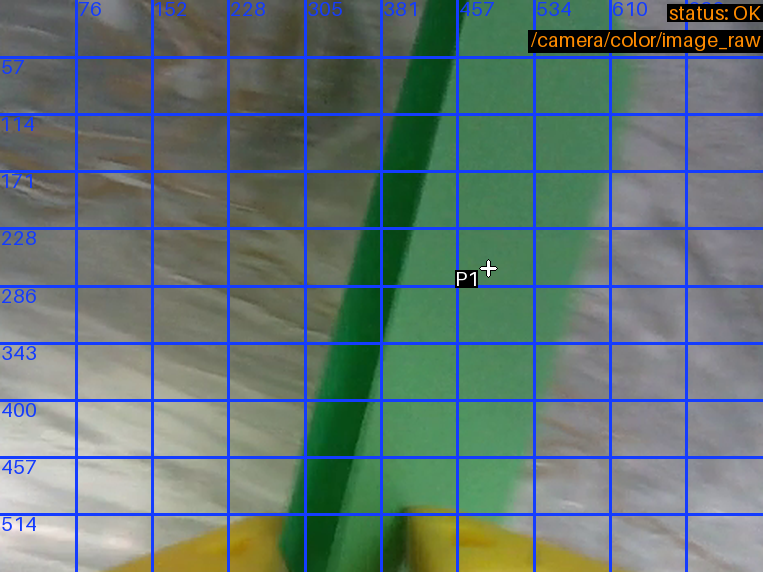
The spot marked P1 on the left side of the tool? no
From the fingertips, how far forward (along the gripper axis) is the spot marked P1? About 0.030m, forward only.
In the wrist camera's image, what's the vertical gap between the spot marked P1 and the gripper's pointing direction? Go 0.031m up.
